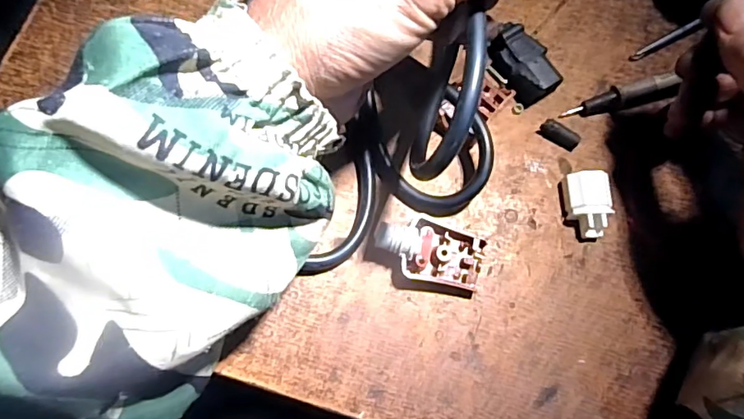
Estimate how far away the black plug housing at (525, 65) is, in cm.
29.0
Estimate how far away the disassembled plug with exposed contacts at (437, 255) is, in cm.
25.7
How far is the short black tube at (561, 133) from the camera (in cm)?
28.5
